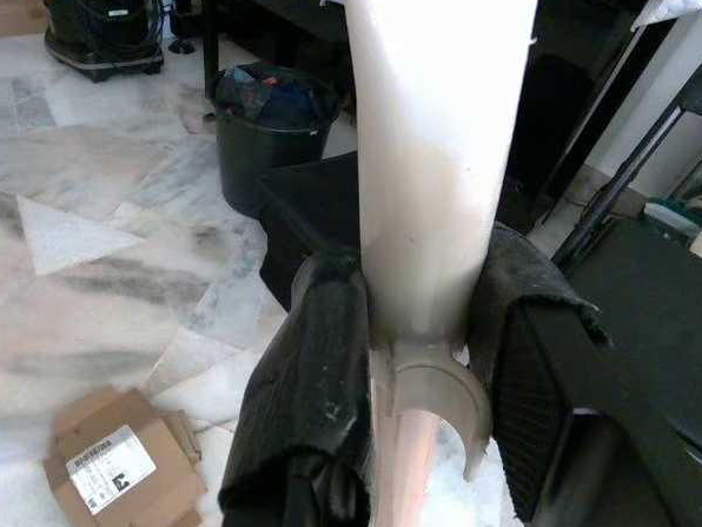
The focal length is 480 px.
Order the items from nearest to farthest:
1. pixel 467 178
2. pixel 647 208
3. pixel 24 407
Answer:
pixel 467 178 < pixel 24 407 < pixel 647 208

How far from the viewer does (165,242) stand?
105.4 centimetres

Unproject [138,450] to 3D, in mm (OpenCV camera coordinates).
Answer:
(-308, 272, 690)

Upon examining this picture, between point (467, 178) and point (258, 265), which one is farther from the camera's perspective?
point (258, 265)

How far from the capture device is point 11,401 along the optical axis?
0.77 m

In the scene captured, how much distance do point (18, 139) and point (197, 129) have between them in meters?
0.44

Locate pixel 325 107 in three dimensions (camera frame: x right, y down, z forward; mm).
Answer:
(-55, -343, 1052)

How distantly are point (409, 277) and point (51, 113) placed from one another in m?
1.52

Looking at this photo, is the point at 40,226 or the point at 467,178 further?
the point at 40,226

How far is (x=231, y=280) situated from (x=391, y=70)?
39.06 inches

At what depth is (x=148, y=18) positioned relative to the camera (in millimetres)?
1414

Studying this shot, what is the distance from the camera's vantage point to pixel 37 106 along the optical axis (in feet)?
4.27

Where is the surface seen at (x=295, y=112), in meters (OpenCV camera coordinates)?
(-0.119, -0.321, 1.017)

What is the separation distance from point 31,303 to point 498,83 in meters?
1.04

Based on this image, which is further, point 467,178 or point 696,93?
point 696,93

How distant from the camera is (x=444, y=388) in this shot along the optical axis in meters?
0.08

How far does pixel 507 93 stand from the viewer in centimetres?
6.3

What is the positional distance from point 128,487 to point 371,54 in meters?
0.76

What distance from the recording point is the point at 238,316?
0.96 metres

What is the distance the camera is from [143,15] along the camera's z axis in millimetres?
1392

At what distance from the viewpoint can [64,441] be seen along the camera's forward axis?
2.280ft

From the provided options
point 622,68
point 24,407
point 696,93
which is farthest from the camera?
point 622,68

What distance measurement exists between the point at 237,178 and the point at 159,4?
751 millimetres
